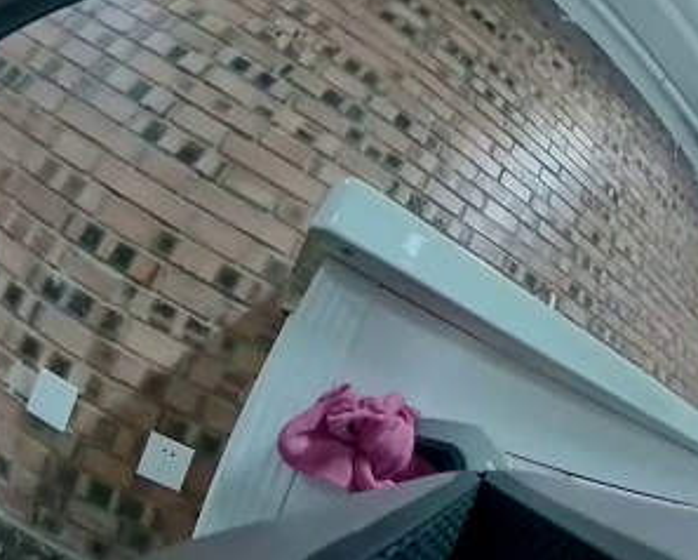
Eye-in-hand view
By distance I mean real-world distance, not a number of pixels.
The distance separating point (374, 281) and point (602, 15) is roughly 1.927 m.
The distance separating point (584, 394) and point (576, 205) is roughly 0.913 m.
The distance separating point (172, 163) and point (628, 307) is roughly 1.408 m.
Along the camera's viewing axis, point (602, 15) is 1.175 m out.
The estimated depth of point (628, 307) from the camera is 0.987 m.
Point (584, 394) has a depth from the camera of 0.327 m.
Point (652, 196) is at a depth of 1.147 m.
